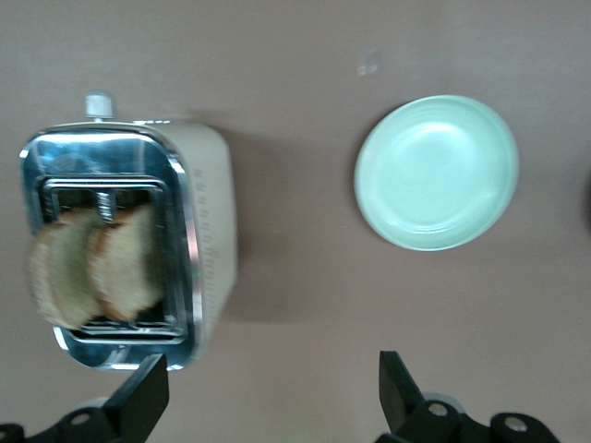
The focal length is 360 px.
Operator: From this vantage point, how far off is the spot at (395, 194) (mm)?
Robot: 478mm.
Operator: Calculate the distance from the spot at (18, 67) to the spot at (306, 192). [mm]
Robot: 403mm.
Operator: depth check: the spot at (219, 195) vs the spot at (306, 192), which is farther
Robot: The spot at (306, 192).
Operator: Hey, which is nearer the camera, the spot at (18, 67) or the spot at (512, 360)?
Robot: The spot at (18, 67).
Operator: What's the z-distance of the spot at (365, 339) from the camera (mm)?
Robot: 553mm.
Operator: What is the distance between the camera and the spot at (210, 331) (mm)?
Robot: 391mm.
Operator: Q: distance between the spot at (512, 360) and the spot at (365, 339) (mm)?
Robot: 234mm.
